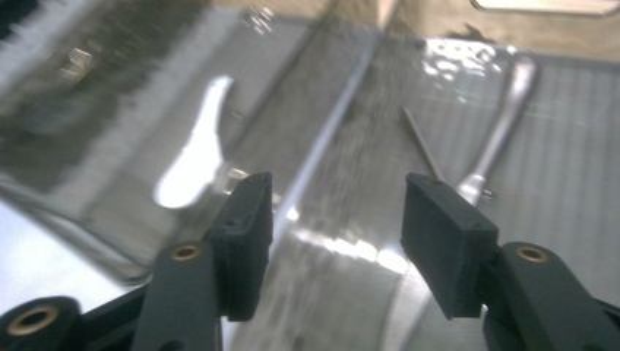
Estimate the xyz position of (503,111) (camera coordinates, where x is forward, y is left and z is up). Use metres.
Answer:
(0.215, -0.132, 0.043)

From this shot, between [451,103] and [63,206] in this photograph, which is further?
[63,206]

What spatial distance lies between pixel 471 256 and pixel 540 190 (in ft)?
0.504

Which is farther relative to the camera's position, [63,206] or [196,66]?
[196,66]

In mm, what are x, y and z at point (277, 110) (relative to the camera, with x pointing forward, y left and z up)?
(174, 18, 36)

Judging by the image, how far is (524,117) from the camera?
21.1cm

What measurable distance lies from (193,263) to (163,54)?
32.3 cm

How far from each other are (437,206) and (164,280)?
0.065 metres

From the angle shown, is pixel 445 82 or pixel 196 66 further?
pixel 196 66

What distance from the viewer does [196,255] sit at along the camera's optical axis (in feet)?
0.221

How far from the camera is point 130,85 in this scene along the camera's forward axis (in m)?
0.314

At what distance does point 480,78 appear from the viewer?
0.233 meters

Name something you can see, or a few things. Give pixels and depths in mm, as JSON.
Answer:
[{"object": "metal utensil", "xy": [503, 132], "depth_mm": 208}, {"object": "white spoon", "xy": [193, 155], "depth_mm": 234}]

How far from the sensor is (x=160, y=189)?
0.217m

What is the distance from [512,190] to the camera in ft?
0.623

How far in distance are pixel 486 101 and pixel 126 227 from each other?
0.277 m

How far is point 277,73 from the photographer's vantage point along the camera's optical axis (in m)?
0.279

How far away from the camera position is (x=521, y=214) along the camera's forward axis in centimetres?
18.3
